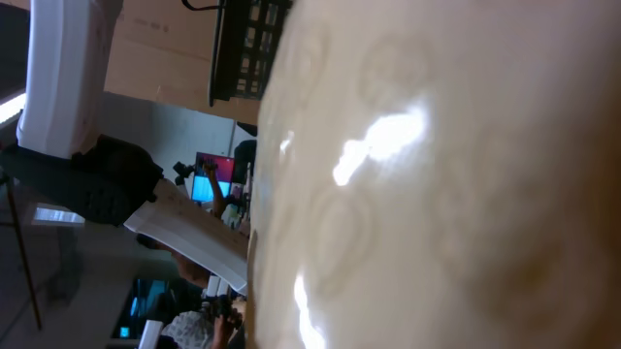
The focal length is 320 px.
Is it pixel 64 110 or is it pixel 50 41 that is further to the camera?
pixel 64 110

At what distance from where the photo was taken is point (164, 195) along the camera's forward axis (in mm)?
396

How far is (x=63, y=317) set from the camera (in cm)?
269.7

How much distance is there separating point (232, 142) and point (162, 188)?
2.746 metres

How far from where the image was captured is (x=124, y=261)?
3.145 metres

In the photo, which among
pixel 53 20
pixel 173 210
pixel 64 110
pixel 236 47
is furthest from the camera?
pixel 236 47

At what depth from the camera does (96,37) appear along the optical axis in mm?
294

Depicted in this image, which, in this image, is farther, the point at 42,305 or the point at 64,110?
the point at 42,305

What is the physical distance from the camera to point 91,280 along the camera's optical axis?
2.999 m

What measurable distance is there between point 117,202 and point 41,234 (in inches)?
112.97

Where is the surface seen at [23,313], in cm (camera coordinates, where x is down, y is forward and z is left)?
(110.6, 245.6, 223.2)

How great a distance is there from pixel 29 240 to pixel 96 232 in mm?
555

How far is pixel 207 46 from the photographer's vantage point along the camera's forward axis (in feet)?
2.443

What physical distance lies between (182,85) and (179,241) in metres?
0.493

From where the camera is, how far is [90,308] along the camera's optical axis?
2.863m

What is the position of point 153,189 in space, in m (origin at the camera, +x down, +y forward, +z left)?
(0.020, 0.383, 0.188)

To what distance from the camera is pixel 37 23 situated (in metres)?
0.277

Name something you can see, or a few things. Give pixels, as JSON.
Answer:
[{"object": "bag", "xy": [466, 195]}]
